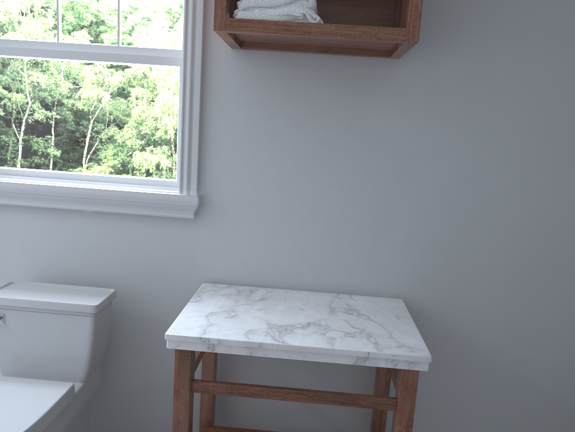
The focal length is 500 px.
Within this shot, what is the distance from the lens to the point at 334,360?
5.05 ft

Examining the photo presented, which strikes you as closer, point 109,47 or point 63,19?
point 109,47

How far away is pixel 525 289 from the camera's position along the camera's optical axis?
2.02 meters

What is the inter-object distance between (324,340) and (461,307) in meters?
0.76

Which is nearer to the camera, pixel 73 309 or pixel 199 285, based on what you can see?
pixel 73 309

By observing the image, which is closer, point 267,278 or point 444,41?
point 444,41

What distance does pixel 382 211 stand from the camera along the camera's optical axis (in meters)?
2.00

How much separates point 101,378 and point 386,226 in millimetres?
1404

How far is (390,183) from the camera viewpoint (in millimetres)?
1983

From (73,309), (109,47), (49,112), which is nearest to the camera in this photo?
(73,309)

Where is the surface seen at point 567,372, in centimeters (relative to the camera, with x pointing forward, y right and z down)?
(207, 117, 65)

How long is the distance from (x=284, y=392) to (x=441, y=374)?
0.83m

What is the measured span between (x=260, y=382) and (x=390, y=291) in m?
0.69

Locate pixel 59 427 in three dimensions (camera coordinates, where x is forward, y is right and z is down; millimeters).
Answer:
(1744, -797, 738)

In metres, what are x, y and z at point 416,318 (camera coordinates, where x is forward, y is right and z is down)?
(2.07, 0.54, 0.43)

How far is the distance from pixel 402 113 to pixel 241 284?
95 cm

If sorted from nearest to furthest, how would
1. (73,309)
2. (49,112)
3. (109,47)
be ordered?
(73,309) < (109,47) < (49,112)

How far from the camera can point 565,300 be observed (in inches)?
79.6

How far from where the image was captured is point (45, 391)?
174 cm

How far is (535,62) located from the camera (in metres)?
1.88

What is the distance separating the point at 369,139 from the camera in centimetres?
196

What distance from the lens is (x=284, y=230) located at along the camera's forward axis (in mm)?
2040

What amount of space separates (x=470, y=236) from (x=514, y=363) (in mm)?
575
